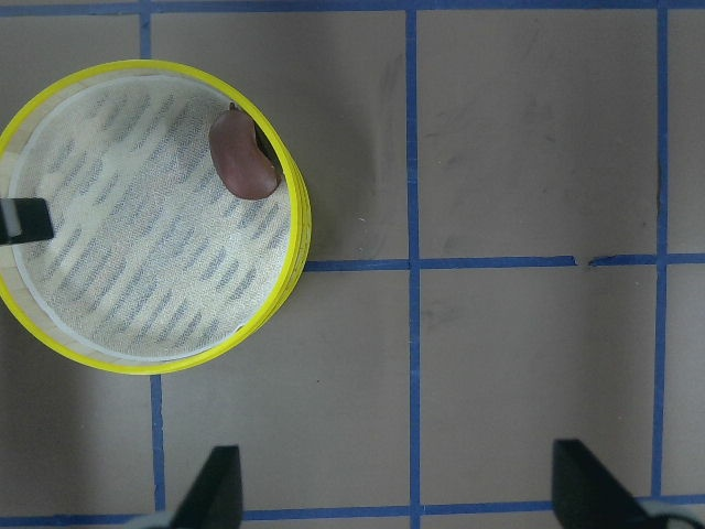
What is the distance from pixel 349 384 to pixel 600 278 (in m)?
0.259

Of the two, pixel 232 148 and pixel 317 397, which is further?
pixel 317 397

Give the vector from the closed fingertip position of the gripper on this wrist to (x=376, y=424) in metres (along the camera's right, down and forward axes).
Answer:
(0.005, 0.096, 0.326)

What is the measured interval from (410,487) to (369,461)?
0.156ft

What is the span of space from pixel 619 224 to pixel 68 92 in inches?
18.56

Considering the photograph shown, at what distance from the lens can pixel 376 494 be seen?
1.607ft

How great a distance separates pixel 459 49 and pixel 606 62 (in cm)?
13.7

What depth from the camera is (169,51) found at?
0.460 meters

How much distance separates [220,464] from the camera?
13.0 centimetres

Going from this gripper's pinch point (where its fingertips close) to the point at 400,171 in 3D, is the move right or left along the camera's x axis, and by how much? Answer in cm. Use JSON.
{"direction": "right", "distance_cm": 2.7}

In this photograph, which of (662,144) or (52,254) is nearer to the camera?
(52,254)

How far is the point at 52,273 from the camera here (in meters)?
0.383

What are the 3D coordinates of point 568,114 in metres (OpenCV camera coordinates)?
(0.195, -0.137, 0.473)

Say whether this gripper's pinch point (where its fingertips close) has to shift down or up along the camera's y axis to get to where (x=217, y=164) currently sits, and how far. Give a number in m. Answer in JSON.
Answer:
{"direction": "up", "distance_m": 0.127}

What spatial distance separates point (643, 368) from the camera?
489 millimetres

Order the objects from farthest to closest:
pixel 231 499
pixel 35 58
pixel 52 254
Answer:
pixel 35 58 → pixel 52 254 → pixel 231 499

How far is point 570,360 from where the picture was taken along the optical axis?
1.597ft

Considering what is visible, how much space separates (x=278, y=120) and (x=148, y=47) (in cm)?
13.3

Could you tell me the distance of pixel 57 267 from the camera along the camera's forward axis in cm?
38.4

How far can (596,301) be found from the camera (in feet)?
1.588

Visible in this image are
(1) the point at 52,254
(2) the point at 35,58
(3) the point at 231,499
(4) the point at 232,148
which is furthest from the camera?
(2) the point at 35,58

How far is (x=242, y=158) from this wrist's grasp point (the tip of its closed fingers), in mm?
247

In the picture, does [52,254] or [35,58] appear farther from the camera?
[35,58]

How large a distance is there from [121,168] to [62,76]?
155 millimetres

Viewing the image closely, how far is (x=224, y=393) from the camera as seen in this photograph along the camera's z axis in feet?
1.576

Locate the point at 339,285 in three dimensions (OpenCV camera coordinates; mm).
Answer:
(-18, 23, 477)

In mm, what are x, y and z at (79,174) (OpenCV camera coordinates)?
(-209, -65, 380)
